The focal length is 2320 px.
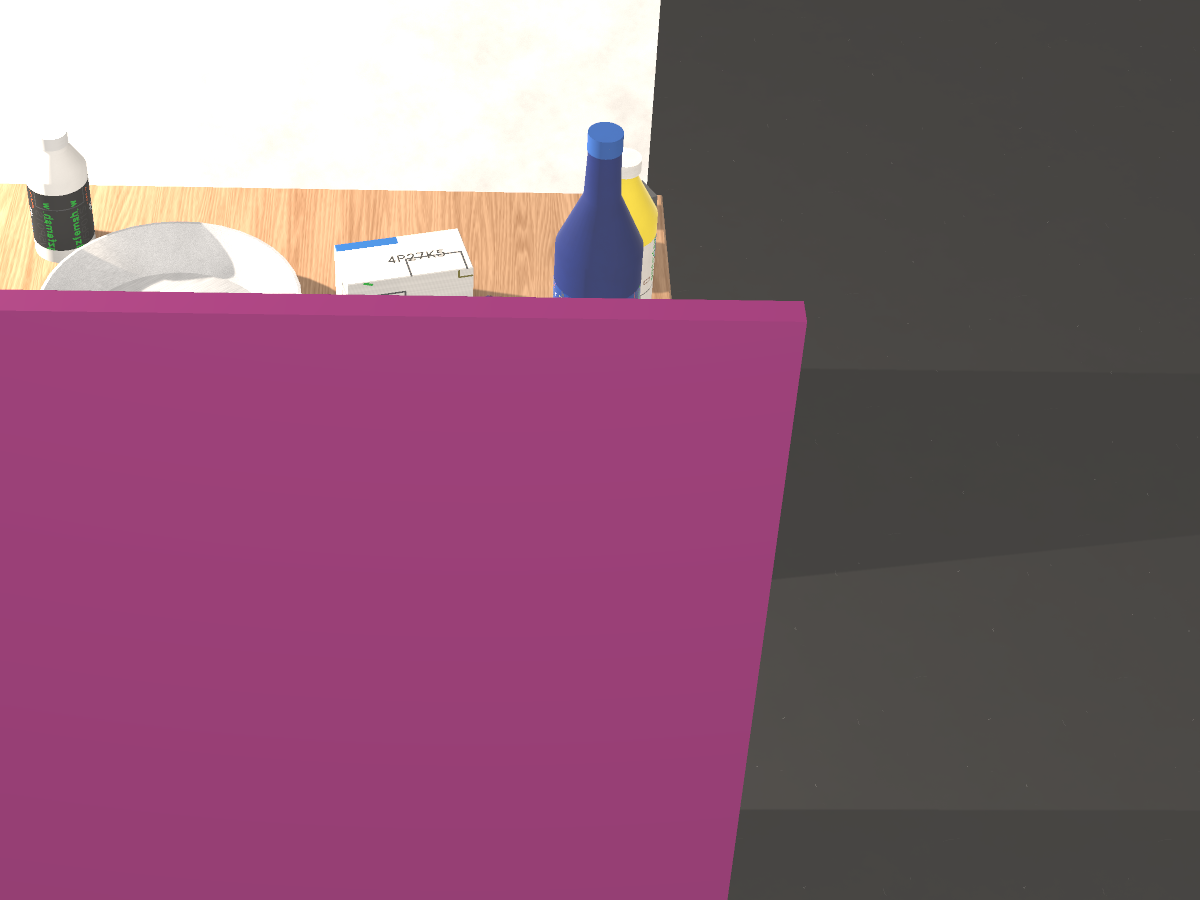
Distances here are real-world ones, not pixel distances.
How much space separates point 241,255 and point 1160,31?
8.423 feet

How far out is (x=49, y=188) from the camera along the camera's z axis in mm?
2176

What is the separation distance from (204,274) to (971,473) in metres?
1.491

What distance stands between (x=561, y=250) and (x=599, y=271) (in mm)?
39

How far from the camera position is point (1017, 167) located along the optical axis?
155.73 inches

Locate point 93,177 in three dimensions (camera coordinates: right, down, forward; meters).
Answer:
(-0.581, -0.313, 2.668)

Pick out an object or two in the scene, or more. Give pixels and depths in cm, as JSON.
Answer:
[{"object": "bottle", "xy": [58, 194], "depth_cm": 218.2}]

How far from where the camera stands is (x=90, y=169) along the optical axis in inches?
104.74

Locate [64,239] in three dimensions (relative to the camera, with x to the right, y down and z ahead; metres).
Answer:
(-0.511, -0.201, 2.217)

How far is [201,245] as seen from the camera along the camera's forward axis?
7.287 ft

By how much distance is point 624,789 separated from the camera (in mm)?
1706

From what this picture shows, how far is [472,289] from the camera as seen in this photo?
7.100ft

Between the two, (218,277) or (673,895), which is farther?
(218,277)

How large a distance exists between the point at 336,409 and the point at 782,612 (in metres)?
1.779

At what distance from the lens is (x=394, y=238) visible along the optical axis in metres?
2.173

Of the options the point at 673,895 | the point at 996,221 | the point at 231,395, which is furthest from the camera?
the point at 996,221

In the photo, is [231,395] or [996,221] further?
[996,221]

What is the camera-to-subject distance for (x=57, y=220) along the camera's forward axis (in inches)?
86.66
